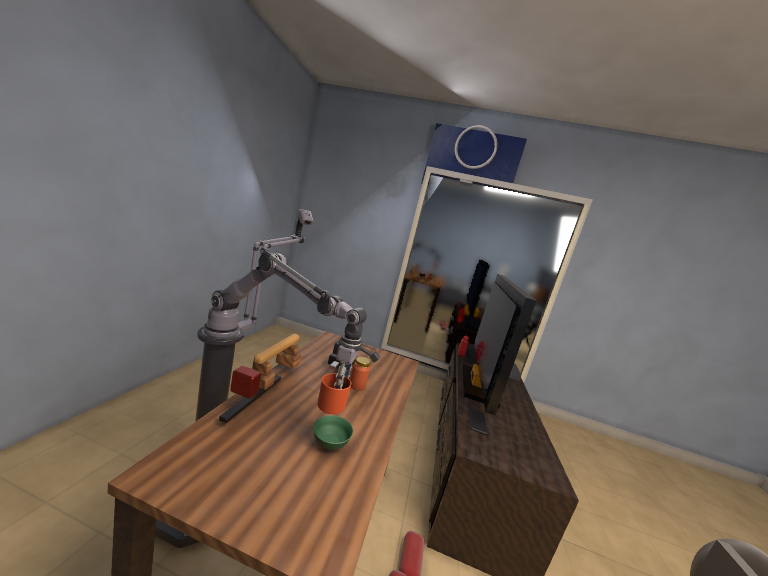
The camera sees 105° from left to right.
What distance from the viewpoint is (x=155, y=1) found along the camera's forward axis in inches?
60.76

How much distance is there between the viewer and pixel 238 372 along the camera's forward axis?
37.94 inches

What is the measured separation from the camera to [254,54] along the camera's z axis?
7.330 ft

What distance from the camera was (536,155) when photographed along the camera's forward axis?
2.751 m

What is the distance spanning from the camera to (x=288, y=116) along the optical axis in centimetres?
280.4

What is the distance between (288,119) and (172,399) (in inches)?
100.26

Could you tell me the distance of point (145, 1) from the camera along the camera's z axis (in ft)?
4.930

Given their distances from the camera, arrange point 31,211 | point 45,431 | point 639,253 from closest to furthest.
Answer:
point 31,211, point 45,431, point 639,253

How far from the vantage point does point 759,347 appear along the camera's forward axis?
2582 mm

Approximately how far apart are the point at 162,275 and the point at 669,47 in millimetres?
3275

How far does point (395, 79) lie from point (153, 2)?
1751 mm

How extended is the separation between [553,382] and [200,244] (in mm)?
3465

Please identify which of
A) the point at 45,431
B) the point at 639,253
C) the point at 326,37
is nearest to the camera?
the point at 45,431

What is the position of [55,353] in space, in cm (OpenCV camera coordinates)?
(-171.4, 34.2, 154.8)

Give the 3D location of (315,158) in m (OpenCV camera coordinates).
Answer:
(-0.750, -1.417, 3.248)

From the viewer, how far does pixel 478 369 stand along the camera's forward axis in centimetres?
207.0

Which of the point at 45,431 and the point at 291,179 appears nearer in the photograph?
the point at 45,431

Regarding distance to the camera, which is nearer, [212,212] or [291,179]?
[212,212]

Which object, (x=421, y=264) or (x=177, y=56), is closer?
(x=177, y=56)

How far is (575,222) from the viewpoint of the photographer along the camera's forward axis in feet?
8.782

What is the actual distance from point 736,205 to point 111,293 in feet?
15.212

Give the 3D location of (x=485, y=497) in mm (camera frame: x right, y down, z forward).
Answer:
(466, 963, 1363)

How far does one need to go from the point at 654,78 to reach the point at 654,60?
0.646 feet
